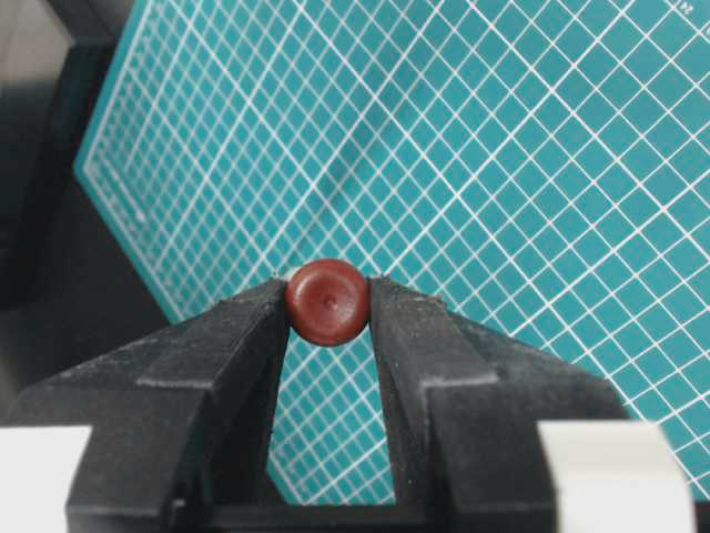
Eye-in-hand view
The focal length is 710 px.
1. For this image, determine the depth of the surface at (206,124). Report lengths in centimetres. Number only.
34.2
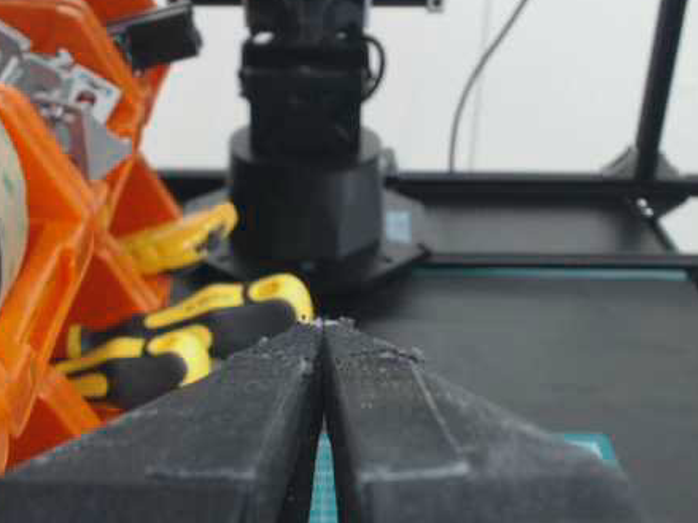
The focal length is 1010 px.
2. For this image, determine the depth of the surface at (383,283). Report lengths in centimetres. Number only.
90.0
